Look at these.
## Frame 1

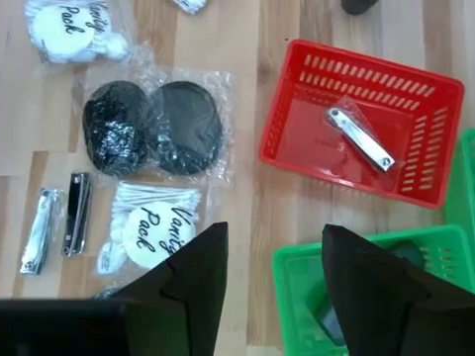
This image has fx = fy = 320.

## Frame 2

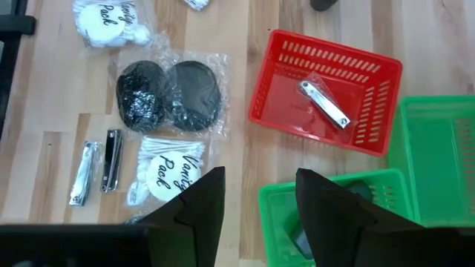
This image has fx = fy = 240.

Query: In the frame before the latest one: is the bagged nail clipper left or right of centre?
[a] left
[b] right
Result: b
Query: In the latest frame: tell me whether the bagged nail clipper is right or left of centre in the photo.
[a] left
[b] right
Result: b
